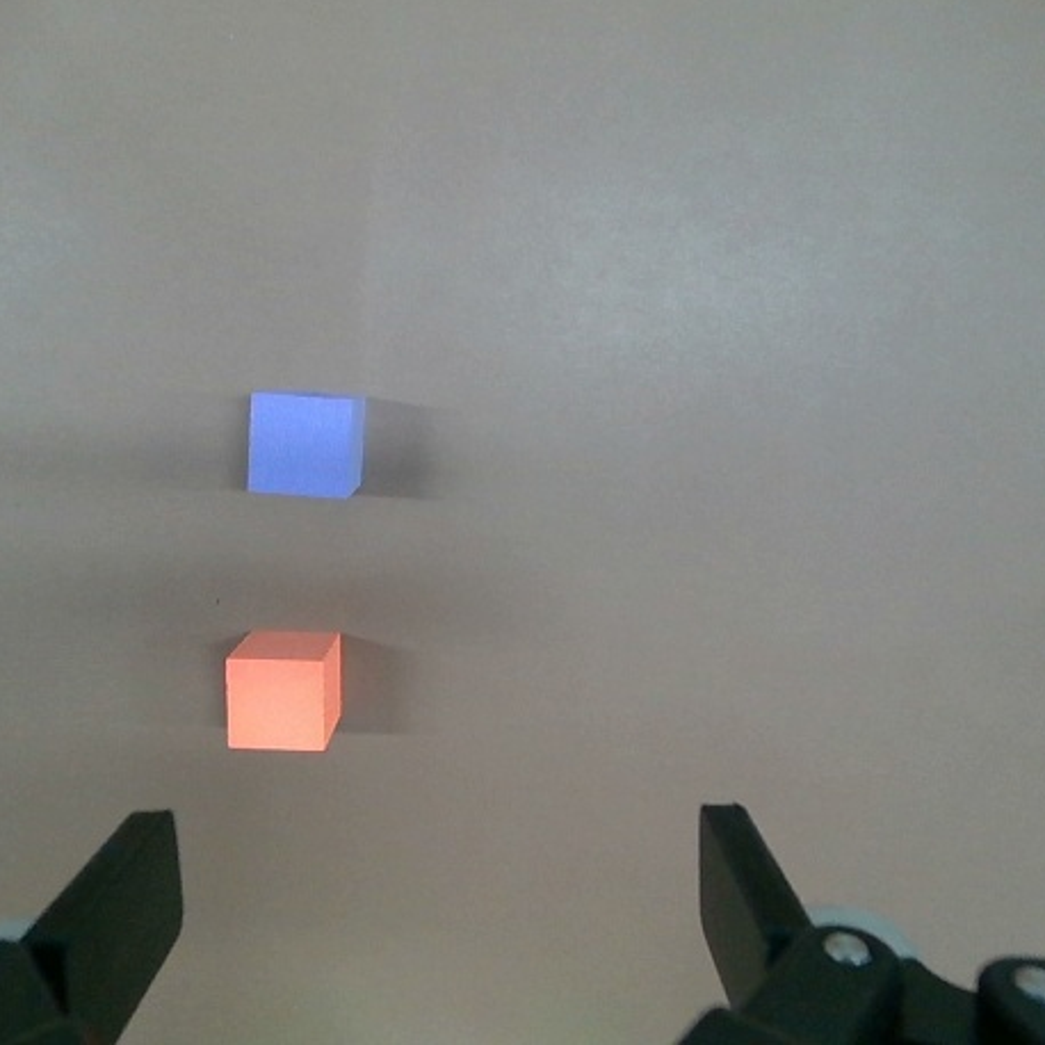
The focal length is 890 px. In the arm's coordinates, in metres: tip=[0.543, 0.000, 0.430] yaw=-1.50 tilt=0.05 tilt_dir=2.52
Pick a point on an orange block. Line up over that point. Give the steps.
Orange block: pixel (281, 674)
Spot straight below the gripper: (494, 492)
Gap right in the picture ≈ -0.134 m
Gap up in the picture ≈ -0.107 m
Picture right, in the arm's axes = (cos(yaw), sin(yaw)) = (cos(-1.50), sin(-1.50)) = (0.071, -0.997)
Picture up, in the arm's axes = (-sin(yaw), cos(yaw)) = (0.997, 0.071)
Move = gap right · picture right + gap up · picture up = -0.134 · (0.071, -0.997) + (-0.107) · (0.997, 0.071) = (-0.116, 0.126) m
Goal = tip + move = (0.543, 0.000) + (-0.116, 0.126) = (0.427, 0.126) m
Distance to move = √((-0.116)² + 0.126²) = 0.171 m
Lined up to begin with (within 0.02 m)? 0.171 ≥ 0.02, so no
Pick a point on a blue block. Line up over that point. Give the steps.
Blue block: pixel (306, 439)
Spot straight below the gripper: (494, 492)
Gap right in the picture ≈ -0.110 m
Gap up in the picture ≈ 0.042 m
Picture right, in the arm's axes = (cos(yaw), sin(yaw)) = (cos(-1.50), sin(-1.50)) = (0.071, -0.997)
Picture up, in the arm's axes = (-sin(yaw), cos(yaw)) = (0.997, 0.071)
Move = gap right · picture right + gap up · picture up = -0.110 · (0.071, -0.997) + 0.042 · (0.997, 0.071) = (0.034, 0.113) m
Goal = tip + move = (0.543, 0.000) + (0.034, 0.113) = (0.577, 0.113) m
Distance to move = √(0.034² + 0.113²) = 0.118 m
Lined up to begin with (within 0.02 m)? 0.118 ≥ 0.02, so no
